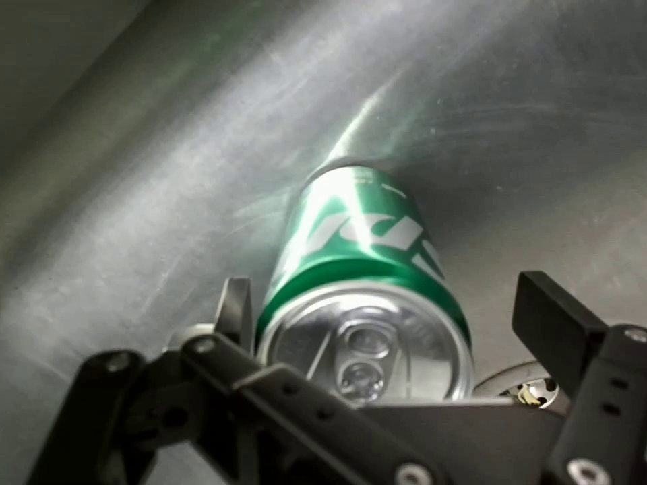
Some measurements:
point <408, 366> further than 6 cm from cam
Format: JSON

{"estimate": true}

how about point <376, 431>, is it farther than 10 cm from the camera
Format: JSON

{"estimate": false}

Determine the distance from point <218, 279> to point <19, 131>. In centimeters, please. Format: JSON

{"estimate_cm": 9.8}

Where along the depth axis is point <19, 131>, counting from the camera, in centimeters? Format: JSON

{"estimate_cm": 17.6}

